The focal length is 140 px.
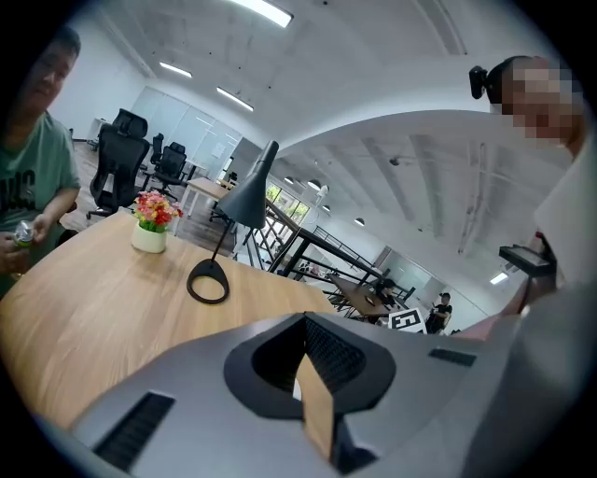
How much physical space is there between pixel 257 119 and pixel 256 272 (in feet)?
17.618

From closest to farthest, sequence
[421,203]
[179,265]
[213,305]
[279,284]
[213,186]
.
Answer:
[213,305]
[179,265]
[279,284]
[213,186]
[421,203]

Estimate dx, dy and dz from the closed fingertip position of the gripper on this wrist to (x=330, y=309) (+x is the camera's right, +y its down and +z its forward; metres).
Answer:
(0.173, 0.356, 0.660)

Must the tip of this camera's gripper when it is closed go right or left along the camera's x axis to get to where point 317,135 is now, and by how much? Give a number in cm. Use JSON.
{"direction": "right", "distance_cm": 23.7}

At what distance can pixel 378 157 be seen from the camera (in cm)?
296.8

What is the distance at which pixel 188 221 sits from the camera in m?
2.063

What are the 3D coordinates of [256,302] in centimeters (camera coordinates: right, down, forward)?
(-16.3, 23.5, 48.8)

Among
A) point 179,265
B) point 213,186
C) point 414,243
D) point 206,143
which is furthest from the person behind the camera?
point 414,243

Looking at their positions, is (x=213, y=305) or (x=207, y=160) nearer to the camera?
(x=213, y=305)

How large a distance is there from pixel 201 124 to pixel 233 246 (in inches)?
174.46

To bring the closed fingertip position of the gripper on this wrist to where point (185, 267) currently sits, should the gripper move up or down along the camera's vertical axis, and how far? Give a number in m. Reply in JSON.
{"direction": "down", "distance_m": 0.043}

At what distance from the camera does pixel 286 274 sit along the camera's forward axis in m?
1.361

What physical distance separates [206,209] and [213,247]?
163.1 cm

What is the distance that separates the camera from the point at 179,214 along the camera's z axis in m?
0.376

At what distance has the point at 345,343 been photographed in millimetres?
62

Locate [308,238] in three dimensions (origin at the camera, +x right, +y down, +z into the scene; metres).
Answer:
(0.077, -0.014, 1.269)

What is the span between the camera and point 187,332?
24.2cm

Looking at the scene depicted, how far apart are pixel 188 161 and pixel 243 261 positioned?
404.0 centimetres

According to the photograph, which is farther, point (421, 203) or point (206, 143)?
point (206, 143)

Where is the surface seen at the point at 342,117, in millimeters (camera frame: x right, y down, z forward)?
(538, -1543, 1393)

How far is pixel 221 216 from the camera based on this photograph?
2.826m

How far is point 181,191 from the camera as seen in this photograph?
2888mm

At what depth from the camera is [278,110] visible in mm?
3346

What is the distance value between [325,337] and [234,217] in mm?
313

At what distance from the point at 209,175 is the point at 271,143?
511.9 centimetres

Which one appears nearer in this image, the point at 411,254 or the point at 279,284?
the point at 279,284

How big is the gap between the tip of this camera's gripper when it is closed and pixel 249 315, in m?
0.403
